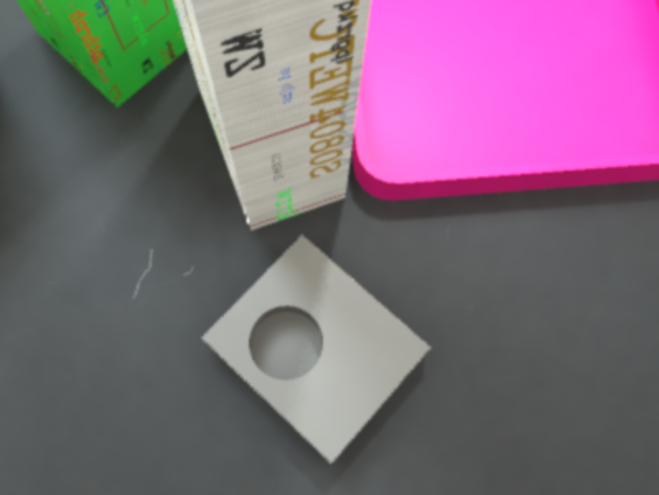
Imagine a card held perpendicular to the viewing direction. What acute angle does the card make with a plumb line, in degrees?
~73 deg.
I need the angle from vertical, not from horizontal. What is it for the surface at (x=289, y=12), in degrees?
~0 deg.
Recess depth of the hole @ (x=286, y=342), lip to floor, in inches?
~0.5 inches.
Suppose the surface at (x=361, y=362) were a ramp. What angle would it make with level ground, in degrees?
~0 deg.
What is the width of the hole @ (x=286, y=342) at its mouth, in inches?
~1.1 inches.
